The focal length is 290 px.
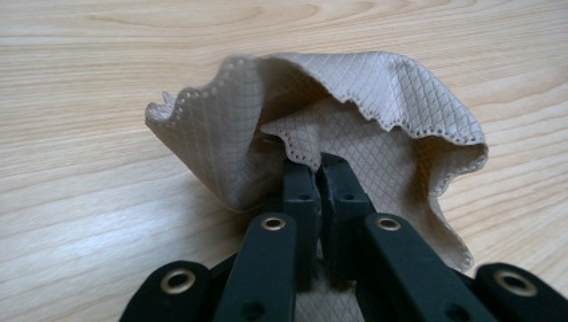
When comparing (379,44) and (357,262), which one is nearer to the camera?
(357,262)

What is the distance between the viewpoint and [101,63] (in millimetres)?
143

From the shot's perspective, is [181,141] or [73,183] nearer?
[181,141]

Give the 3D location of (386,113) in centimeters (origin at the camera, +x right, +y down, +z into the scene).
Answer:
(3.0, -1.4, 8.6)

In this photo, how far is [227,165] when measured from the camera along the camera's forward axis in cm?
8.8

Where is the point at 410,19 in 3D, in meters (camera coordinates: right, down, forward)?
(0.097, -0.109, 0.222)

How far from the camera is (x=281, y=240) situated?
0.06 m

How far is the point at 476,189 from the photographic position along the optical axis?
14.4 centimetres

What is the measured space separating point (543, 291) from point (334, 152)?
0.06m

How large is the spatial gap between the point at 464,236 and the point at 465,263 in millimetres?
33

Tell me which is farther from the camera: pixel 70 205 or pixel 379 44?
pixel 379 44

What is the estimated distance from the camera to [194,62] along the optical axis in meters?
0.15

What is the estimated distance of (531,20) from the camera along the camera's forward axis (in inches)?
10.16

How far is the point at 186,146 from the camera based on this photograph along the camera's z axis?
83 mm

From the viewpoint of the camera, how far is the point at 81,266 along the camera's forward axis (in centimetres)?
9.7

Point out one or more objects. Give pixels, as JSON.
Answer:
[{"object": "cloth", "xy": [315, 114]}]

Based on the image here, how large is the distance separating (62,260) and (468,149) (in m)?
0.14

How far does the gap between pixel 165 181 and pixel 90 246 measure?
0.109ft
